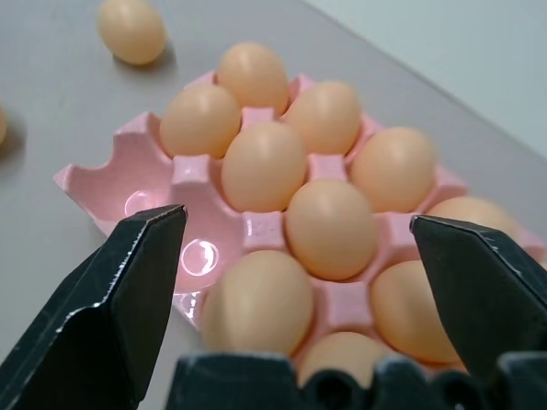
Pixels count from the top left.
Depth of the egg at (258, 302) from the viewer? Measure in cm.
12.5 centimetres
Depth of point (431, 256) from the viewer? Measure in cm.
9.4 centimetres
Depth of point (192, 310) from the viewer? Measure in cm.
13.6 centimetres
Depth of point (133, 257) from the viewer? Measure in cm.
6.6 centimetres
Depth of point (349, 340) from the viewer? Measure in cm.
12.3 centimetres
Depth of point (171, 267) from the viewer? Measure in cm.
8.7 centimetres
